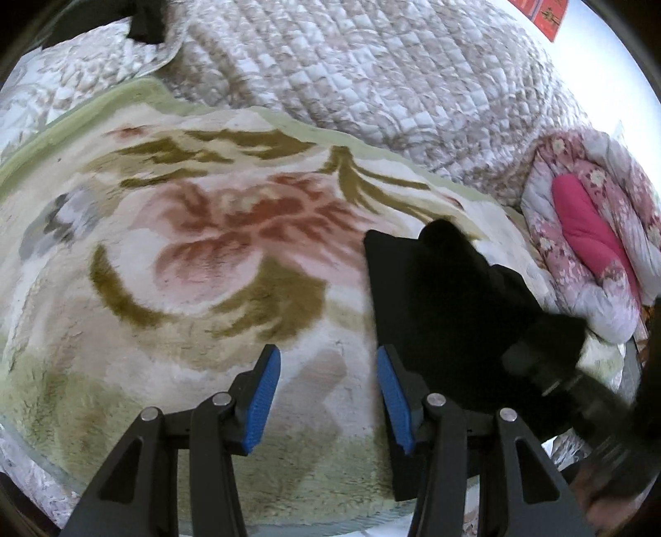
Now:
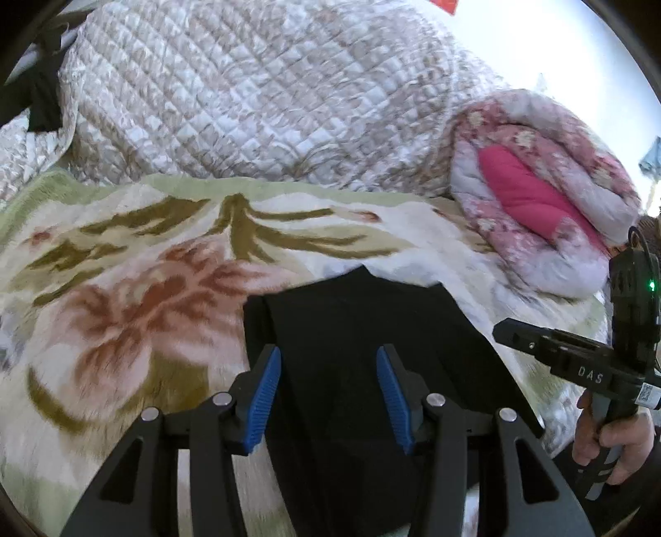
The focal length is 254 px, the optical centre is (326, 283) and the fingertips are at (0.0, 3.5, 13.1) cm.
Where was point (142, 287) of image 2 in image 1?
[250, 199]
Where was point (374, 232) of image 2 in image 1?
[461, 217]
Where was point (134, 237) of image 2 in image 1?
[241, 154]
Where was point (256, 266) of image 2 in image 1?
[362, 212]
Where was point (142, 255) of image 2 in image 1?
[249, 172]
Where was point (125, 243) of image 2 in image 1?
[232, 157]
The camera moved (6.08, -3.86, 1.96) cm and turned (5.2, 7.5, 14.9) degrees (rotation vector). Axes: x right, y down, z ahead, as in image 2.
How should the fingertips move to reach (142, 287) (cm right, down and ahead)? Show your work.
Same point in image 1: (250, 199)
Lens distortion: too large to triangulate
Depth ≈ 19.6 cm
Right of the camera ≈ -17.5 cm
Down from the camera ≈ 0.4 cm
Offset = (right, down, depth) - fingertips = (-17.5, 0.4, 19.6) - (0.0, 3.5, 13.1) = (-17.5, -3.1, 6.5) cm
If I closed now, would that point be between the fingertips? no
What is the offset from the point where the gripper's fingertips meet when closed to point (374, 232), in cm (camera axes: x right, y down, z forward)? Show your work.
Same point in image 1: (461, 217)
Lens distortion: too large to triangulate
Depth ≈ 33.2 cm
Right of the camera ≈ 6.4 cm
Down from the camera ≈ -6.9 cm
Offset = (right, down, depth) - fingertips = (6.4, -6.9, 33.2) - (0.0, 3.5, 13.1) = (6.4, -10.4, 20.1) cm
If I closed now, would that point be between the fingertips? no
